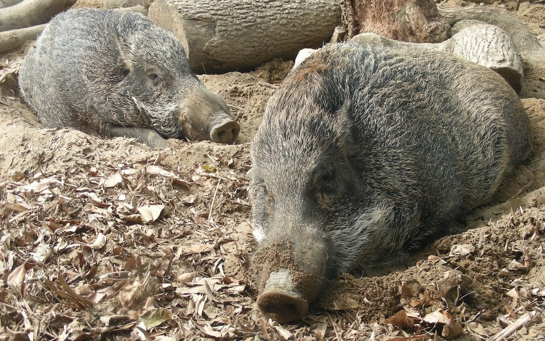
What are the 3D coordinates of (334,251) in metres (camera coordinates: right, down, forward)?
(0.44, 0.57, 4.07)

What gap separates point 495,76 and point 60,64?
5040 mm

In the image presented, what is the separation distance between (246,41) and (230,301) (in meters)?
5.09

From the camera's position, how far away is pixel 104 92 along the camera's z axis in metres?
6.97

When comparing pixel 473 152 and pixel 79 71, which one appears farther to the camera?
pixel 79 71

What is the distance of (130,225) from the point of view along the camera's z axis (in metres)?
4.45

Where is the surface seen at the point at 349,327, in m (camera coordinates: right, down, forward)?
(0.47, 0.96, 3.53)

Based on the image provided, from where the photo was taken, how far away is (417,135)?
4.57m

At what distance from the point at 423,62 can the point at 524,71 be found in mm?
2507

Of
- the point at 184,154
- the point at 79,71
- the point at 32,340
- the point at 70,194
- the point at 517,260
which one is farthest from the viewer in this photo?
the point at 79,71

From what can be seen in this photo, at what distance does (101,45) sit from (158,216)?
3356 mm

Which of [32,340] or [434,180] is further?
[434,180]

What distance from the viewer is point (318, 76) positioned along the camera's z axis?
4.59 metres

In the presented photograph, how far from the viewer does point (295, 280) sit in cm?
350

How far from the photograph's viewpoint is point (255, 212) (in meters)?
4.48

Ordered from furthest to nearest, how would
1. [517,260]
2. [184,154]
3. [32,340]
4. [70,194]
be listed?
[184,154] → [70,194] → [517,260] → [32,340]

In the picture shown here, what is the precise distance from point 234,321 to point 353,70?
2273mm

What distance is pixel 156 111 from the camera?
695 centimetres

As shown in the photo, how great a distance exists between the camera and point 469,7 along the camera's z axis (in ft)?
25.6

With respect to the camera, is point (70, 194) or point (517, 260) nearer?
point (517, 260)

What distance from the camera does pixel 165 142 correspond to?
670 cm

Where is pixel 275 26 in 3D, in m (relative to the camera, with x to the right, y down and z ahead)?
(0.04, -2.03, 8.12)

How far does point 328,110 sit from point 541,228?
174cm
